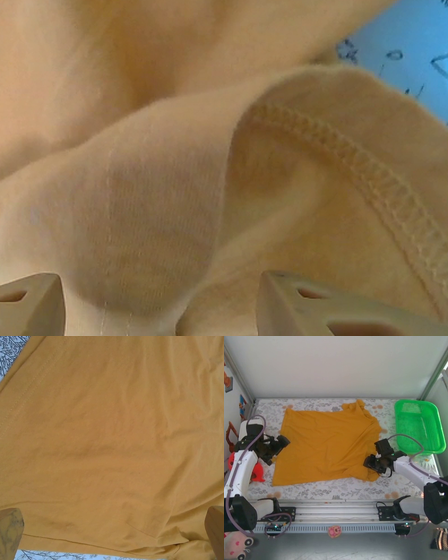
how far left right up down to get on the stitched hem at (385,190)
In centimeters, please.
right by 4.7 and up by 2.0
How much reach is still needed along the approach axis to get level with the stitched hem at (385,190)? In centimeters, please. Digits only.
1.0
